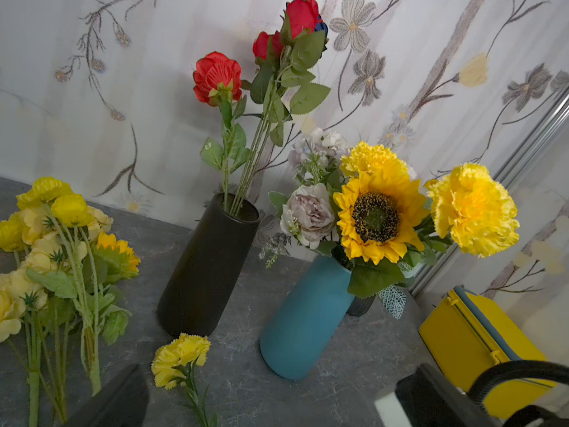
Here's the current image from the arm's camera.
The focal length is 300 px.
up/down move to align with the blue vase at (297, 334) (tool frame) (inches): down: 10.7
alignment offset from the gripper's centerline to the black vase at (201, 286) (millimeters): left: 100, down: 183
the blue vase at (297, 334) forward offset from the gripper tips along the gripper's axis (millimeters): 260
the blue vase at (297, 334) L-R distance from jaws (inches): right: 1.3
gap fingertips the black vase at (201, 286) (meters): 0.332
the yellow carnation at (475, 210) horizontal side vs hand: right
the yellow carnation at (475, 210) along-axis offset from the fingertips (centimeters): 14.1
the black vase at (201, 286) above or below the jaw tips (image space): above
